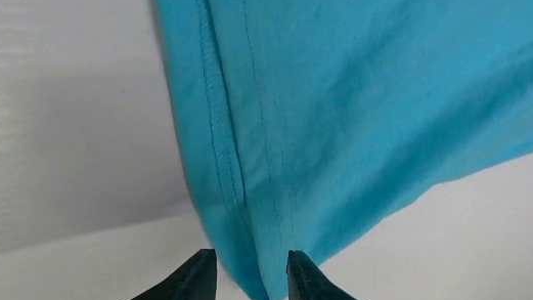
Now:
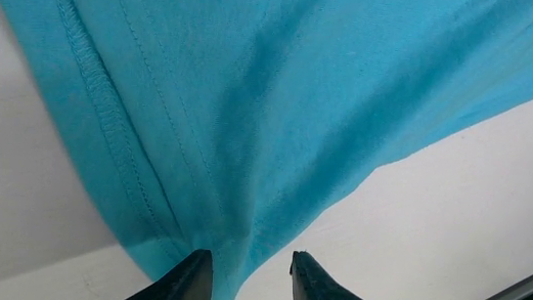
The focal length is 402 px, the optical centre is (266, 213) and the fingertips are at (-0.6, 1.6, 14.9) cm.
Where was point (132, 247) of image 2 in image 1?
[207, 221]
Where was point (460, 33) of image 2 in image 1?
[524, 67]
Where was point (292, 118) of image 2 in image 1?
[365, 131]
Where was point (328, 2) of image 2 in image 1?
[410, 33]
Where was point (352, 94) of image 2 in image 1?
[420, 114]
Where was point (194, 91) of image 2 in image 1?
[287, 97]
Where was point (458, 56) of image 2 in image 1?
[520, 88]
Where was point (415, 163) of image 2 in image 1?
[470, 185]
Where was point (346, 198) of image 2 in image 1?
[405, 209]
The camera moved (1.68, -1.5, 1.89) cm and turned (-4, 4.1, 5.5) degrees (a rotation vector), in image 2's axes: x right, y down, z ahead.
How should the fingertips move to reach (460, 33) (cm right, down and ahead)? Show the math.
Match in image 1: (524, 67)
Lens distortion: small
With the camera's turn undone = (524, 67) rotated by (4, -4.1, -5.5) degrees = (476, 18)
Parallax in x = 476 - 460 = 16 px
Pixels from centre = 476 - 266 = 210 px
Depth = (focal length * move right - pixels from centre * move ahead) / parallax = (402 * 1.68 - 210 * 1.89) / 16 = (675.36 - 396.9) / 16 = 278.46 / 16 = 17.4 cm
Right of the camera = (x - centre x) * depth / focal length = (460 - 266) * 17.4 / 402 = 8.4 cm
Down from the camera = (y - centre y) * depth / focal length = (33 - 213) * 17.4 / 402 = -7.8 cm
From the fingertips = (right, down, depth) - fingertips = (8.4, -7.8, 17.4) - (-0.6, 1.6, 14.9) = (9.0, -9.4, 2.5) cm
Is that point where the fingertips would close? no
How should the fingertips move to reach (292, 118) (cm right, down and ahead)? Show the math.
Match in image 1: (365, 131)
Lens distortion: small
With the camera's turn undone = (365, 131) rotated by (4, -4.1, -5.5) degrees = (327, 95)
Parallax in x = 327 - 292 = 35 px
Pixels from centre = 327 - 266 = 61 px
Depth = (focal length * move right - pixels from centre * move ahead) / parallax = (402 * 1.68 - 61 * 1.89) / 35 = (675.36 - 115.29) / 35 = 560.07 / 35 = 16.0 cm
Right of the camera = (x - centre x) * depth / focal length = (292 - 266) * 16.0 / 402 = 1.0 cm
Down from the camera = (y - centre y) * depth / focal length = (118 - 213) * 16.0 / 402 = -3.8 cm
From the fingertips = (right, down, depth) - fingertips = (1.0, -3.8, 16.0) - (-0.6, 1.6, 14.9) = (1.6, -5.4, 1.1) cm
Is that point where the fingertips would close? no
